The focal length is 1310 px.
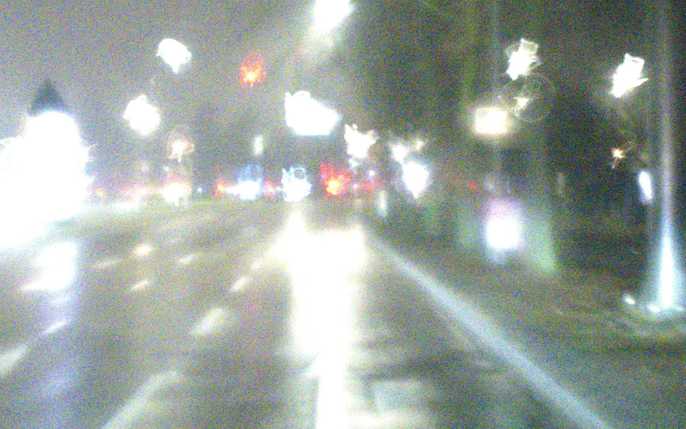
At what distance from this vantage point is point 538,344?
39.0 ft

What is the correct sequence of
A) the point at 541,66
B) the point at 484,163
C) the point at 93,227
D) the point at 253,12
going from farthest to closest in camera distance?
the point at 93,227
the point at 253,12
the point at 484,163
the point at 541,66

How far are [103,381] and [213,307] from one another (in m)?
6.71

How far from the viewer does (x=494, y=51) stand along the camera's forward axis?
93.0 feet

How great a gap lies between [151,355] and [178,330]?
208cm

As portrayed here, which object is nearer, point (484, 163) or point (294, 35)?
point (484, 163)

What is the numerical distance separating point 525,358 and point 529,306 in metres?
4.04

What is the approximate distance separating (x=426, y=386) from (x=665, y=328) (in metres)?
3.12

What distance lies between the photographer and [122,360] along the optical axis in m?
11.9

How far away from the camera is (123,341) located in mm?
13535

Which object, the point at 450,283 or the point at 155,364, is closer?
the point at 155,364

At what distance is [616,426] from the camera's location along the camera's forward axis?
799 centimetres

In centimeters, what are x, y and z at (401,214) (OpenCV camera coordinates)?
(258, -1, 5785)

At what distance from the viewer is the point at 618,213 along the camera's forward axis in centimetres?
3882

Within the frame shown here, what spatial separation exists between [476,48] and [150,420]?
67.5ft

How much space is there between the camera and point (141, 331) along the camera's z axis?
46.4 feet

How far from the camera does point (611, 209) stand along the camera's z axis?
39.0 metres

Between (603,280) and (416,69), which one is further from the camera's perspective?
(416,69)

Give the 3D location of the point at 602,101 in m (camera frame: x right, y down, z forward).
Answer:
(8.06, -3.48, 40.79)

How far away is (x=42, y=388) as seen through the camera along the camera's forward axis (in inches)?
402

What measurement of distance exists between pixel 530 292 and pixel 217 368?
22.8 ft

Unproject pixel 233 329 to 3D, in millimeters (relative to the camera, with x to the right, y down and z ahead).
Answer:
(-1204, 1262, 14443)

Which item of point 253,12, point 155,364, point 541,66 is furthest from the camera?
point 253,12
